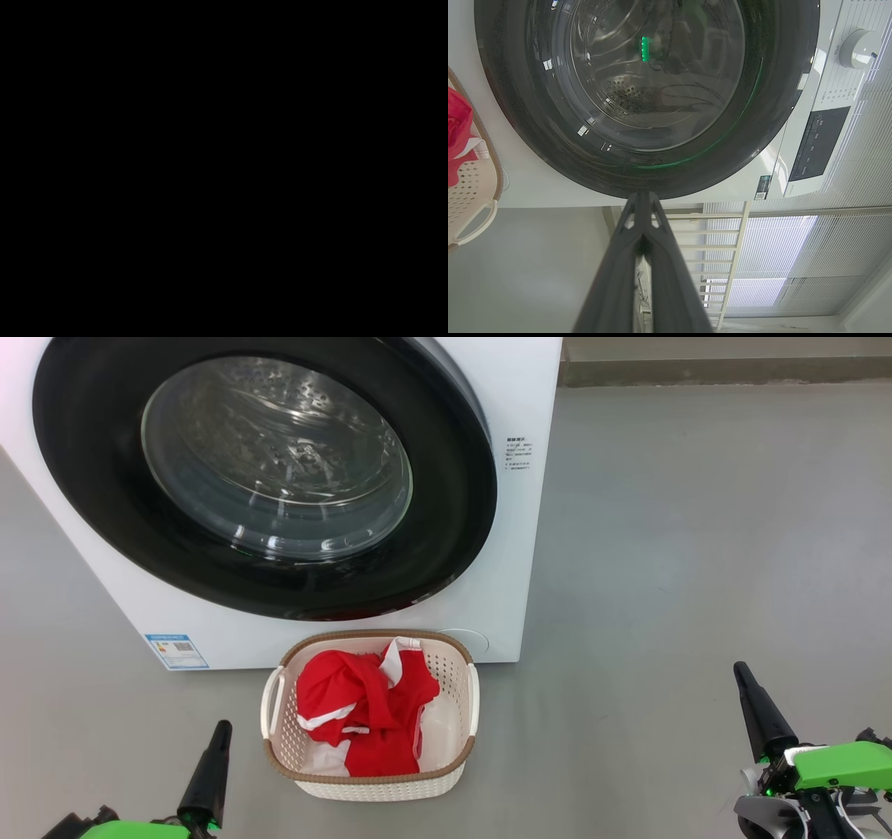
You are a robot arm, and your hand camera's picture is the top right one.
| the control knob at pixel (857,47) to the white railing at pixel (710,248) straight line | 170 centimetres |
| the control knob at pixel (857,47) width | 5 centimetres |
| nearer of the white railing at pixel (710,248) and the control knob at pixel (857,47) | The control knob |
